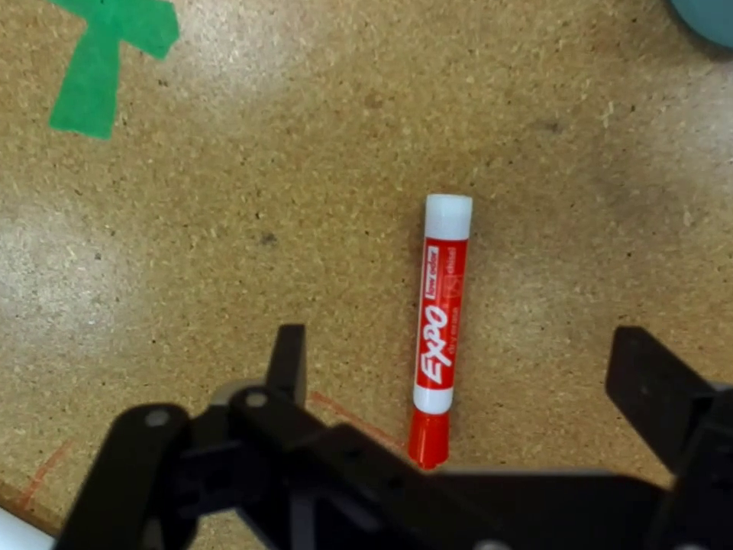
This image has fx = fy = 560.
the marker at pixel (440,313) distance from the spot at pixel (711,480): 15.0 cm.
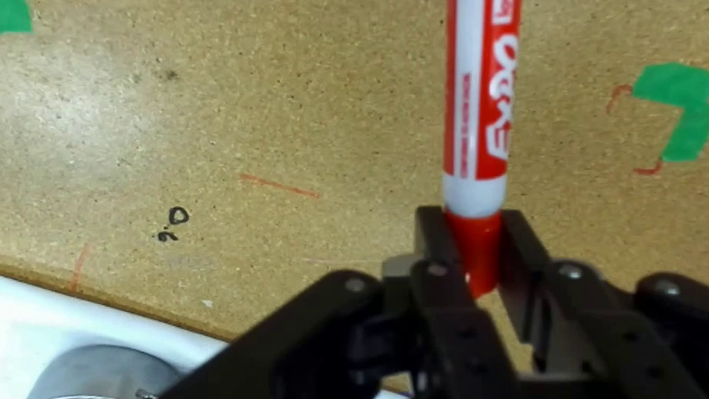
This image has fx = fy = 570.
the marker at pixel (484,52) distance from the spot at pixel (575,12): 23.0 cm.
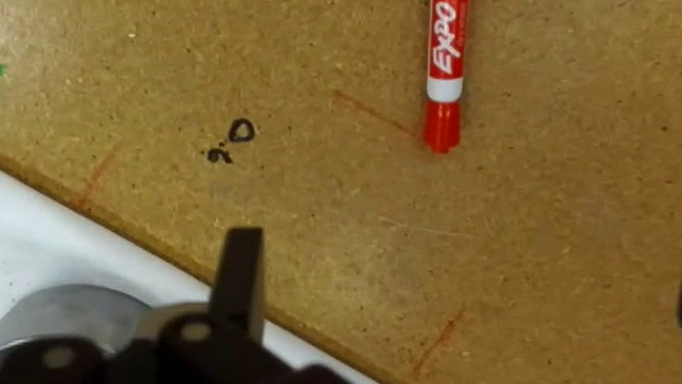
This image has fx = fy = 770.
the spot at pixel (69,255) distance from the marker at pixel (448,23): 22.5 cm.
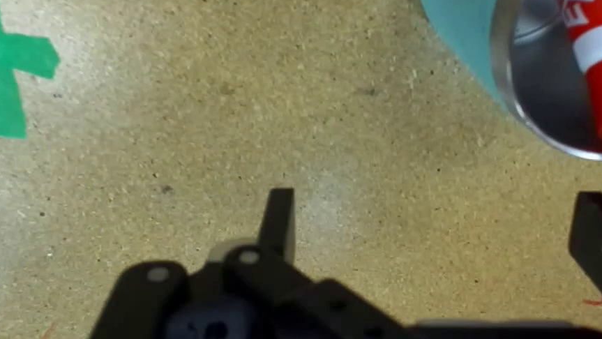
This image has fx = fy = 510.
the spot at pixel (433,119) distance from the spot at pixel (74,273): 23.6 cm.
